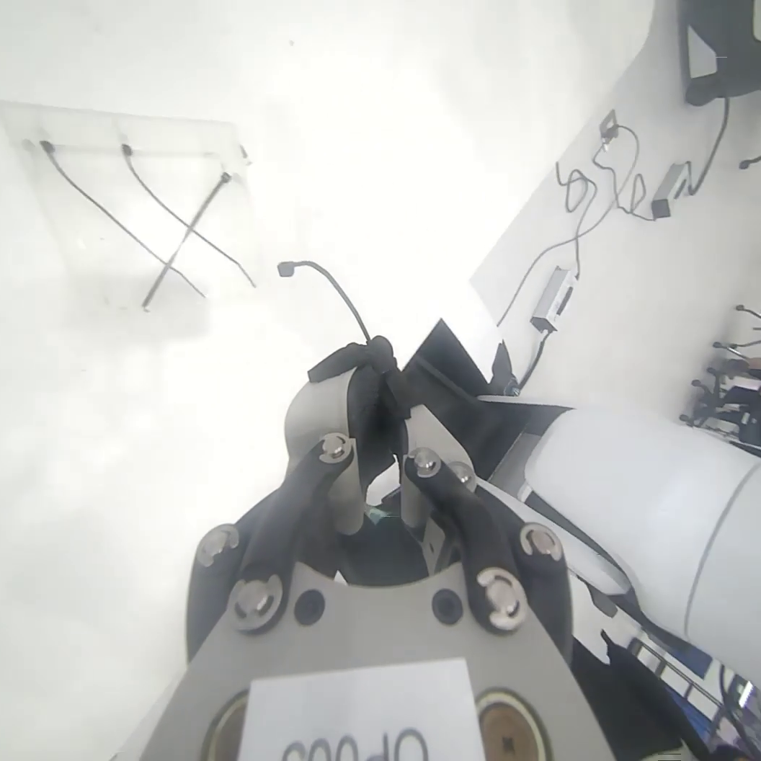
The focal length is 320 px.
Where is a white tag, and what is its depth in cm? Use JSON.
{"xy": [412, 712], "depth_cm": 4.7}
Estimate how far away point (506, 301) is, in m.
1.390
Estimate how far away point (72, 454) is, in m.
0.208
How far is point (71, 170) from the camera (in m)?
0.176
